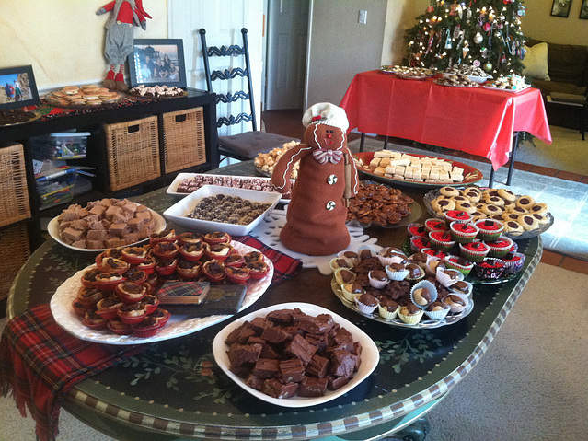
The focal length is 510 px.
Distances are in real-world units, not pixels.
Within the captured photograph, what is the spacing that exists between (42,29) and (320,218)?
2.05m

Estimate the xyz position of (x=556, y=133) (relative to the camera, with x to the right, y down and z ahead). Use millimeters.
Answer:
(3066, -1022, 5940)

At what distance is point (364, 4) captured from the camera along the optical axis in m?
5.12

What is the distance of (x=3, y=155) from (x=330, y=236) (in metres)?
1.50

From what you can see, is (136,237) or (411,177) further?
(411,177)

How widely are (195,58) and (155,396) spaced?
112 inches

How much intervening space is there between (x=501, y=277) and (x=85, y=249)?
1.05 meters

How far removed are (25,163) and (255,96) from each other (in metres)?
2.04

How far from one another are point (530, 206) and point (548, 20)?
6316mm

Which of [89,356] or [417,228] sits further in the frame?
[417,228]

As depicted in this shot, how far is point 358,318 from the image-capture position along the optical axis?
1118 mm

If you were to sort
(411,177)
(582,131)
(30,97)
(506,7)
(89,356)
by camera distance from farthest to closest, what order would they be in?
(582,131) → (506,7) → (30,97) → (411,177) → (89,356)

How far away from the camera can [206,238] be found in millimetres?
1211

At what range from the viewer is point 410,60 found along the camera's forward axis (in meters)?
5.06

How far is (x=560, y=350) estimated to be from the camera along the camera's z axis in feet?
7.08

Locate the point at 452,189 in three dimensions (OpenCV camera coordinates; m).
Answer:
(0.53, -0.10, 1.69)

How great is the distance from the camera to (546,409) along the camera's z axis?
184 cm

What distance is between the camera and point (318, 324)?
94cm

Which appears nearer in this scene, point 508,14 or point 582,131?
point 508,14

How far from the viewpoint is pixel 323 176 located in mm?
1295

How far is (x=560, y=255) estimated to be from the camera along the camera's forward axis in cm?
299

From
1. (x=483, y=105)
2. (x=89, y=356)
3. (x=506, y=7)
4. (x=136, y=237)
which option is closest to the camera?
(x=89, y=356)

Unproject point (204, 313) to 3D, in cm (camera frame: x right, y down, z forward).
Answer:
(-18, 18, 101)
